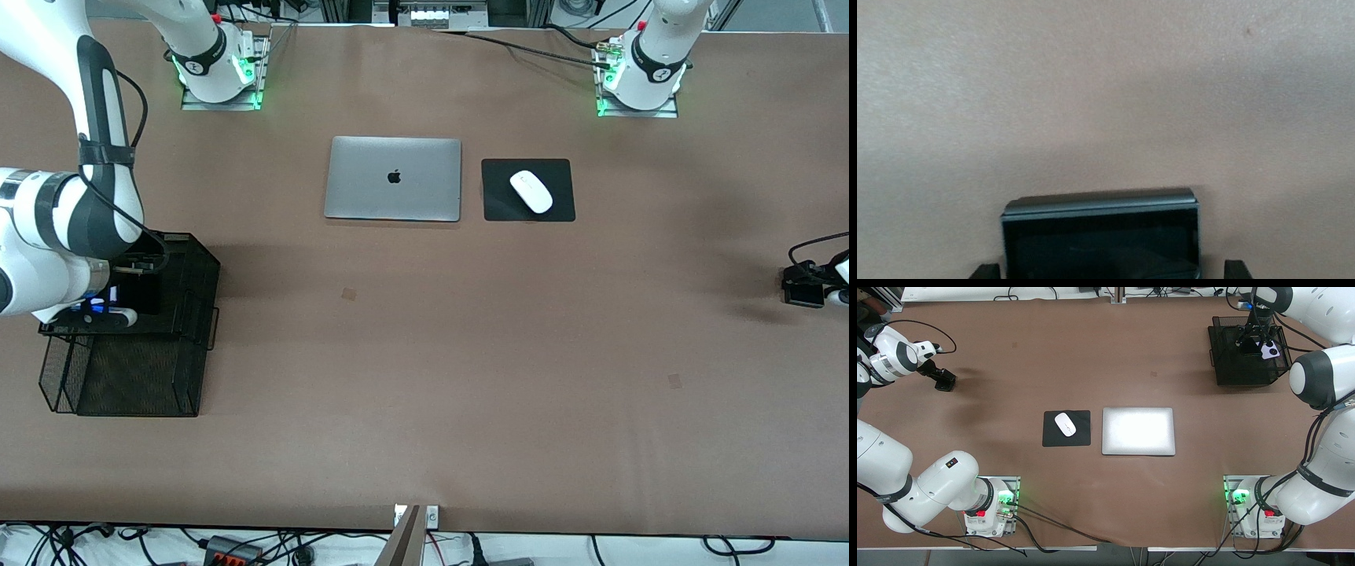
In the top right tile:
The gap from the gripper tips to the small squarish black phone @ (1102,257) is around 3.0 centimeters.
